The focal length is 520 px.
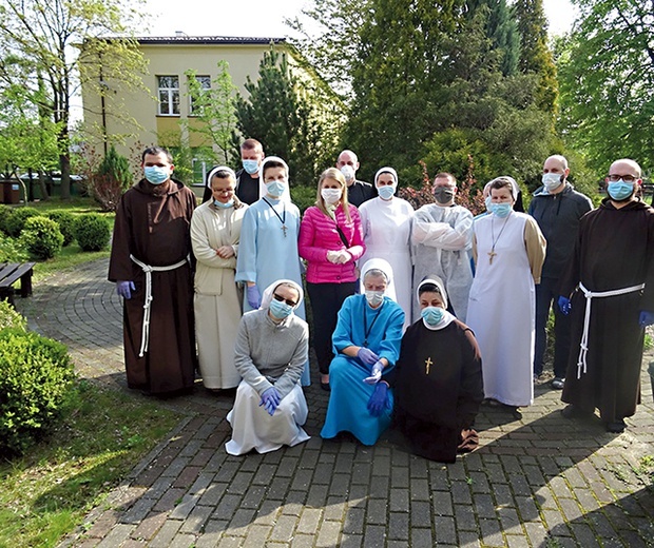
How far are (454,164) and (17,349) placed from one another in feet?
24.0

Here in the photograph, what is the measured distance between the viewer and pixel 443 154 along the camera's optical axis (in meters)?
9.38

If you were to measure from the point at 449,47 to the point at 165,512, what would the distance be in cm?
1022

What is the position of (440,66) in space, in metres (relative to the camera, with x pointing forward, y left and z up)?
(10.93, -2.39, 4.36)

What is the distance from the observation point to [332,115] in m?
12.7

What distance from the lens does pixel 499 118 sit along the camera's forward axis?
9.84 meters

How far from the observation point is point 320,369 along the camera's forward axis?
5.59m

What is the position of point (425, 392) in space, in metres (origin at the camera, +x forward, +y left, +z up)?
(4.15, -0.79, -0.95)

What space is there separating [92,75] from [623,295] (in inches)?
1093

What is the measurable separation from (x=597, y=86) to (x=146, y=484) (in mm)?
17658

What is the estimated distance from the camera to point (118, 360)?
629 cm

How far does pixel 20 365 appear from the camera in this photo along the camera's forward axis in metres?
4.04

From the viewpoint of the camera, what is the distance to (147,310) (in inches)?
200

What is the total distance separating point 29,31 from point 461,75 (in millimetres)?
22237

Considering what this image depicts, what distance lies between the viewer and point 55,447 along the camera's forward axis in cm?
427

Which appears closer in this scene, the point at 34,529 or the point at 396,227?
the point at 34,529

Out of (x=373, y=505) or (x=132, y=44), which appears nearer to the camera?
(x=373, y=505)

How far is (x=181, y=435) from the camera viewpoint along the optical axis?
4.42 m

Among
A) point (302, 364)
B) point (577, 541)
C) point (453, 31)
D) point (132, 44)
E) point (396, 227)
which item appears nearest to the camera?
point (577, 541)

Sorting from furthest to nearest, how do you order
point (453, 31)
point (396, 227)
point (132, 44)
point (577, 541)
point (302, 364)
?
point (132, 44)
point (453, 31)
point (396, 227)
point (302, 364)
point (577, 541)

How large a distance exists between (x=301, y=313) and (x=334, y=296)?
1.24 ft

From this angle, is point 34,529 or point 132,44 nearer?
point 34,529

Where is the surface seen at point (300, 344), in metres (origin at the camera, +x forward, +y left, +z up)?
(4.43, 0.23, -0.60)
